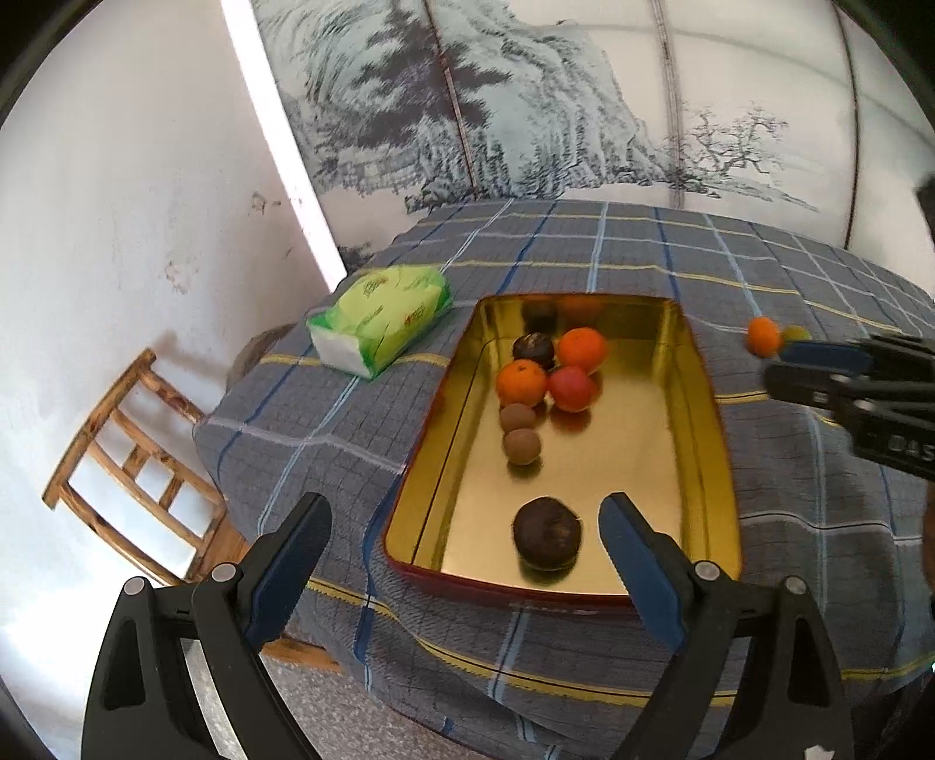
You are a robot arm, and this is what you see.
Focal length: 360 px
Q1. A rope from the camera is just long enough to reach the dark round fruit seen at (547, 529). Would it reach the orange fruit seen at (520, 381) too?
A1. No

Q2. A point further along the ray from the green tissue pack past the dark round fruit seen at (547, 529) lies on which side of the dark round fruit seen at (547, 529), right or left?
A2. Right

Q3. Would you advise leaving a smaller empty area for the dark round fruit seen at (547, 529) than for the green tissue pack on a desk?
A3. Yes

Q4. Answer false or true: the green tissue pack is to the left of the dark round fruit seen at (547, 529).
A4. True

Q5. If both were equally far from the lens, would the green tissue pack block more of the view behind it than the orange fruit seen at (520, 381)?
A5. Yes

